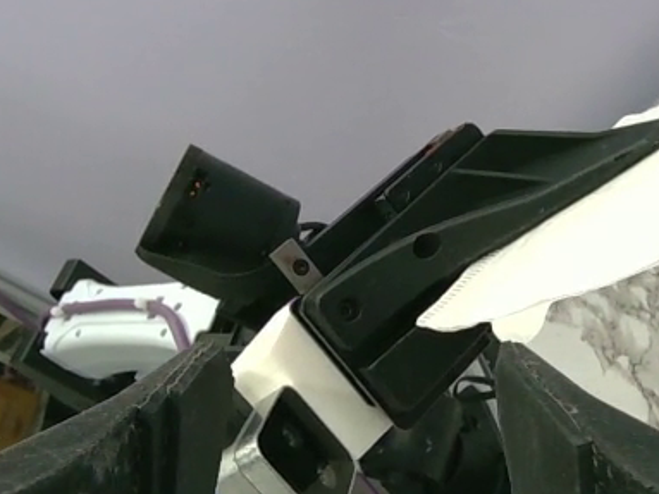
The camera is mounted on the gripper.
So is the point at (281, 429) further from the camera than 0.1 m, would you say? Write 1 for yes and 0 for no.
1
How far into the scene is the point at (577, 327), counting from the camera? Tell me briefly.
Its depth is about 0.601 m.
please estimate depth for the point at (272, 357)
Tell me briefly.
Close to 0.235 m.
please estimate depth for the point at (24, 351)
Tell me briefly.
About 0.515 m from the camera.
From this vantage point, how far off is the point at (448, 140)? Tell me briefly.
It's 0.255 m away.
